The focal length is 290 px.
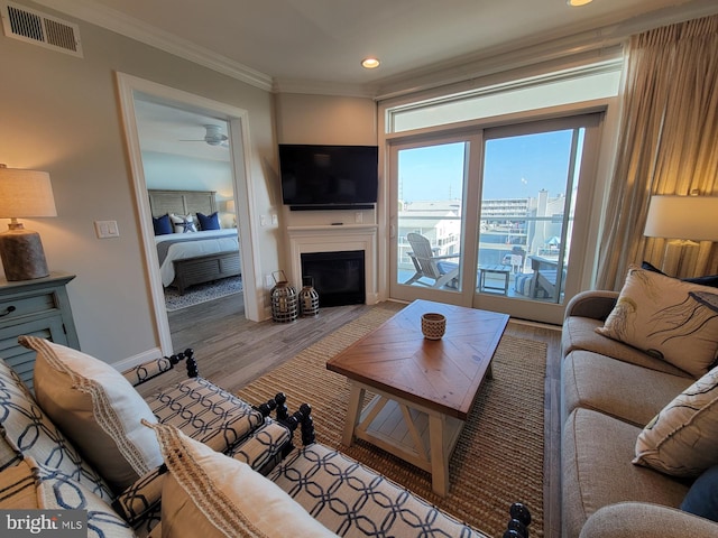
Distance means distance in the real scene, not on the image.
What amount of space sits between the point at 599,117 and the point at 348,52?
7.54 feet

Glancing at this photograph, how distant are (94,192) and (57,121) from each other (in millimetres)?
458

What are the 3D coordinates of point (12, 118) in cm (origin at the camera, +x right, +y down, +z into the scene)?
(-208, -91, 175)

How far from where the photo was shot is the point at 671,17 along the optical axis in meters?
2.08

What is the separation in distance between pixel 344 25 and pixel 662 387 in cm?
300

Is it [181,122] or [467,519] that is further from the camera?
[181,122]

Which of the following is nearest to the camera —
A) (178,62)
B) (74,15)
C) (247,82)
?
(74,15)

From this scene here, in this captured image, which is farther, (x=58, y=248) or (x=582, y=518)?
(x=58, y=248)

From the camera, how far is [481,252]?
3299 mm

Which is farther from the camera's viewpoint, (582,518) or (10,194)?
(10,194)

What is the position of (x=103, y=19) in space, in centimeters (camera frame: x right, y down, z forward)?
(-176, -173, 202)

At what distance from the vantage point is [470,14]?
218cm

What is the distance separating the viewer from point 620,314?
5.41 ft

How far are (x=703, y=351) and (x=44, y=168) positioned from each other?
149 inches

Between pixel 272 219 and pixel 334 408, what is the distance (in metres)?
2.31

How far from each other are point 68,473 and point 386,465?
128 centimetres

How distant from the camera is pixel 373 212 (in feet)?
12.2

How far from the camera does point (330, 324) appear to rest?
3.26 meters

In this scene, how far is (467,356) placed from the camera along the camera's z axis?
1.58 metres

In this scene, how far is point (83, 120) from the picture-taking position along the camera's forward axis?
2006 mm

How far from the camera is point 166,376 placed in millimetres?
2301

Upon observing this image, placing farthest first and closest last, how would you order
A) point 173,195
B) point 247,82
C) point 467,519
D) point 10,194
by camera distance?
point 173,195 → point 247,82 → point 10,194 → point 467,519

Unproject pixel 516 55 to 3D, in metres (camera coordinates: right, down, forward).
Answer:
(1.43, -1.93, 2.64)
